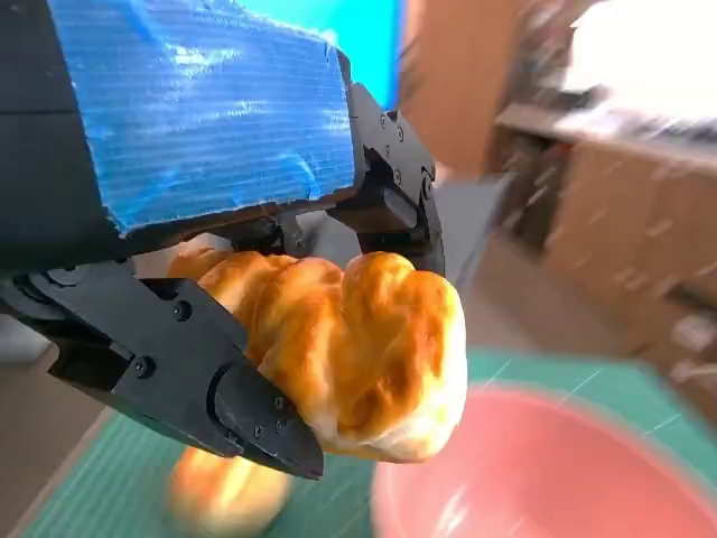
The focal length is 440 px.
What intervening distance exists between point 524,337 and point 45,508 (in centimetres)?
163.6

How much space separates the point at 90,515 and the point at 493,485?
27.3 centimetres

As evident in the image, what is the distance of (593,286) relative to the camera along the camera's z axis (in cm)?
211.7

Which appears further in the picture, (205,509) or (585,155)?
(585,155)

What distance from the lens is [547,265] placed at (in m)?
2.421

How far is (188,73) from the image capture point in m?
0.060

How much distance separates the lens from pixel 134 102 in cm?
5.5

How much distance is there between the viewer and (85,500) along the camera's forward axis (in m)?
0.292

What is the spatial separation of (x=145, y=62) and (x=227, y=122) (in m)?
0.013

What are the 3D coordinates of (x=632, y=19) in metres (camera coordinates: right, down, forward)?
(1.399, -1.282, 2.211)

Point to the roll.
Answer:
[359,346]

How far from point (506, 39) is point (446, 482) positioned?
2.785m

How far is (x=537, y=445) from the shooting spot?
31.4cm

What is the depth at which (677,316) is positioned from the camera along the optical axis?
161.5 cm

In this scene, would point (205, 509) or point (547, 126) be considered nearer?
point (205, 509)

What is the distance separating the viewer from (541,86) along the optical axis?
2558 mm

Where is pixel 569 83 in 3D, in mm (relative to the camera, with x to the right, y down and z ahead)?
(1217, -1078, 2494)

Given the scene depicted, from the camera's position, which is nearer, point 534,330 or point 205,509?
point 205,509
